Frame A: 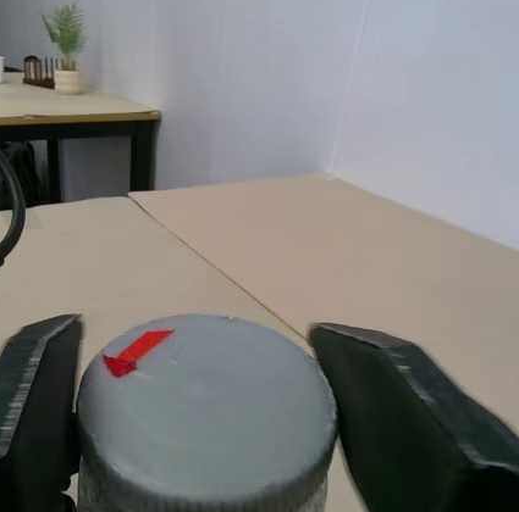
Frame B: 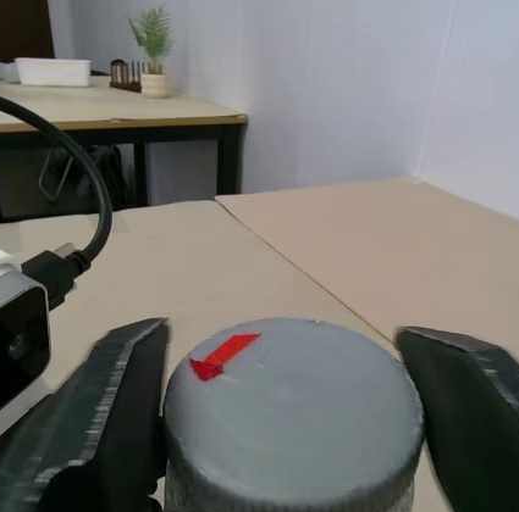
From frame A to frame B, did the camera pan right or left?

left

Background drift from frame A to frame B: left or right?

right

